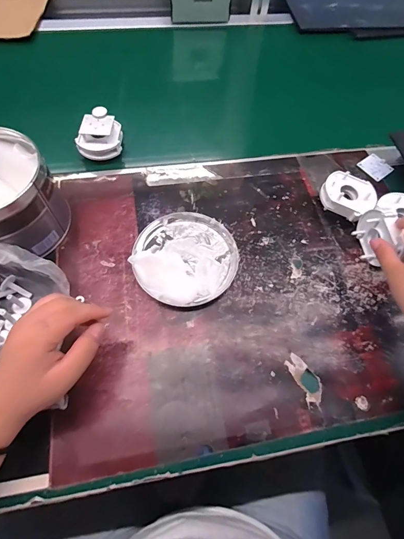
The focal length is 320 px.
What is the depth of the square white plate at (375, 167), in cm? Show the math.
Edge pixels: (364, 157), (386, 176)
True span ~ 4.5 cm
Span in pixels = sqrt((386 - 364)**2 + (176 - 157)**2) = 29 px
Distance = focal length * true span / span in pixels = 320 * 4.5 / 29 = 49.7 cm
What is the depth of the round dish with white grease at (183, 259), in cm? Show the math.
Edge pixels: (128, 259), (239, 259)
True span ~ 13.9 cm
Span in pixels = 239 - 128 = 111 px
Distance = focal length * true span / span in pixels = 320 * 13.9 / 111 = 40.1 cm
